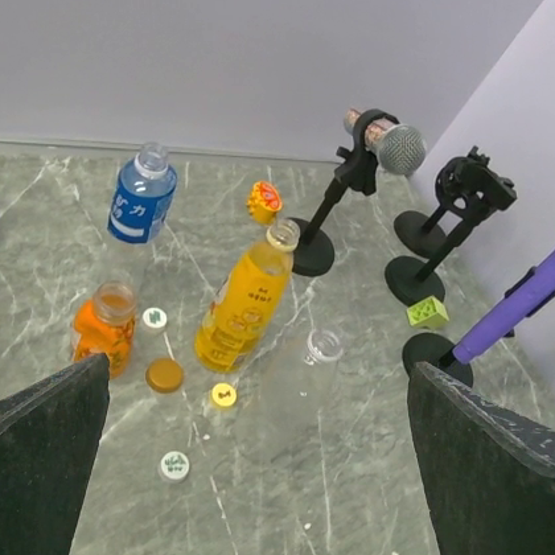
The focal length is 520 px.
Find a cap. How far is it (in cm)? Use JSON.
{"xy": [165, 374], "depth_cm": 57.5}
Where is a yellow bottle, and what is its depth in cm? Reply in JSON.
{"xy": [235, 321], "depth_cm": 54.3}
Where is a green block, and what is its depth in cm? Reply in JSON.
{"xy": [430, 315], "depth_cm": 78.4}
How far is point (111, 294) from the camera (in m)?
0.49
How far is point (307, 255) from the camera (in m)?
0.78
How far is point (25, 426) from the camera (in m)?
0.10
